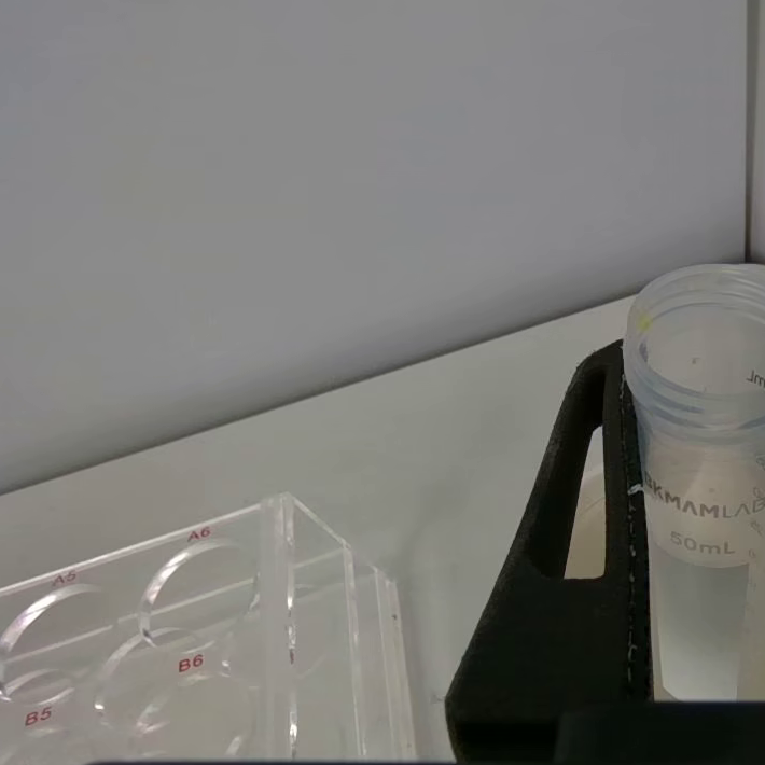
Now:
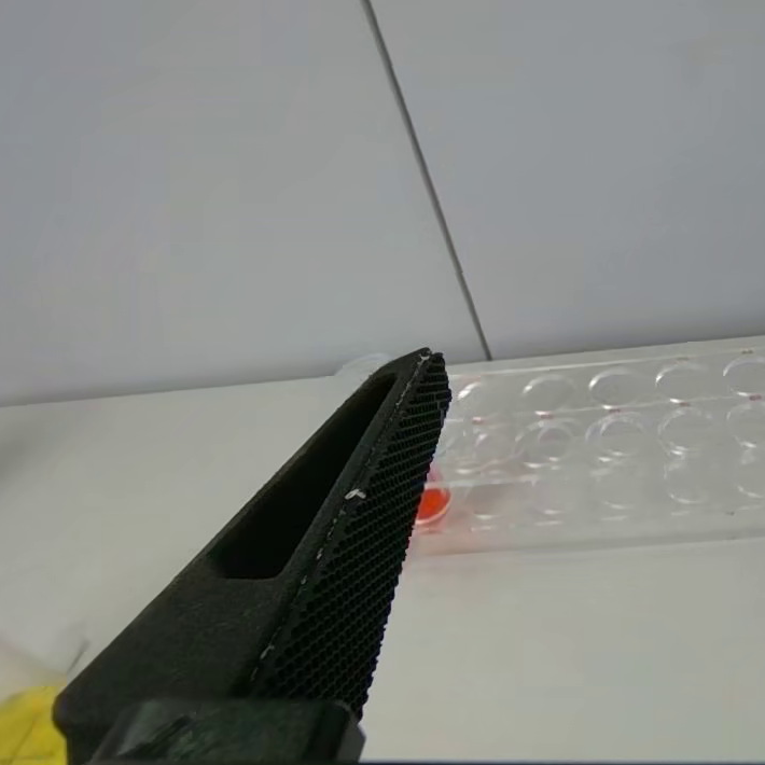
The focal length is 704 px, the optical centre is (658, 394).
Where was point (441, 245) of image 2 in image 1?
out of view
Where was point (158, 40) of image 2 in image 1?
out of view
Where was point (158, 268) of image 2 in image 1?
out of view
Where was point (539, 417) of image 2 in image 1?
out of view
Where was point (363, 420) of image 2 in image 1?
on the gripper
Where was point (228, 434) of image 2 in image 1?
out of view
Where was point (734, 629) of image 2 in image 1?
out of view
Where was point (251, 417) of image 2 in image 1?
out of view
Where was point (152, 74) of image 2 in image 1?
out of view
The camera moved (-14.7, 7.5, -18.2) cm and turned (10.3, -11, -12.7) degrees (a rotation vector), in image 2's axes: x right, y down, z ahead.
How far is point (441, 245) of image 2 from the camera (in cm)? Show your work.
In image 1: out of view, so can't triangulate
Depth ≈ 46.4 cm
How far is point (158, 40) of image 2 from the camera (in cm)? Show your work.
In image 1: out of view, so can't triangulate
Depth ≈ 37.2 cm
